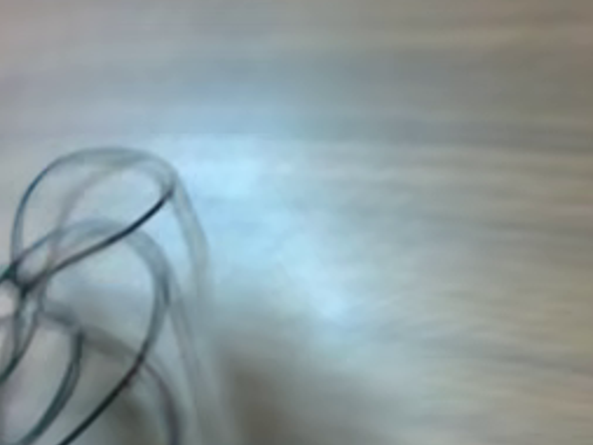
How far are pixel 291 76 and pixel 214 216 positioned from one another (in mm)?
90

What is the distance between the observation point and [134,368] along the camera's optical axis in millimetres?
438

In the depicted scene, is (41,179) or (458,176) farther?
(41,179)

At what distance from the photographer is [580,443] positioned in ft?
1.01

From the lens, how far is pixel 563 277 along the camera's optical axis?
12.97 inches

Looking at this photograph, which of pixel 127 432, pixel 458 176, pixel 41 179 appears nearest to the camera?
pixel 458 176

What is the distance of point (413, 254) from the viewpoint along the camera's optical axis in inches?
14.55

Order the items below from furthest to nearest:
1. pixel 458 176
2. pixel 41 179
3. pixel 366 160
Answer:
pixel 41 179, pixel 366 160, pixel 458 176

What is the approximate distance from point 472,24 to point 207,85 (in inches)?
6.40

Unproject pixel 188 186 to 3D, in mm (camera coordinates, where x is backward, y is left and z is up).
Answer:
(-451, 59, 20)

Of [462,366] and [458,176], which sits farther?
[458,176]

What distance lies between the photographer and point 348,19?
42.4 centimetres

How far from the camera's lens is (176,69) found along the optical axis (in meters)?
0.48

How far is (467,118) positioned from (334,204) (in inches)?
3.23

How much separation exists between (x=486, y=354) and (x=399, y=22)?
18.4cm

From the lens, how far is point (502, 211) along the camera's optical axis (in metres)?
0.35

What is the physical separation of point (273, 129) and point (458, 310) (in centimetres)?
15.1

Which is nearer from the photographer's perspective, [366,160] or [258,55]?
[366,160]

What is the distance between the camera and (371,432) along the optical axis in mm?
358

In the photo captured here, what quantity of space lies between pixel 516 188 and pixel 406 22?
11.5 centimetres

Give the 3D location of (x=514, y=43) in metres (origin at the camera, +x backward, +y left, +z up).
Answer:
(-0.370, -0.109, 0.089)

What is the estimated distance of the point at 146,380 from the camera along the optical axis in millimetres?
432

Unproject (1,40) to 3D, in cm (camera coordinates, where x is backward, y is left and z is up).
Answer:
(-56.8, 20.0, 12.5)
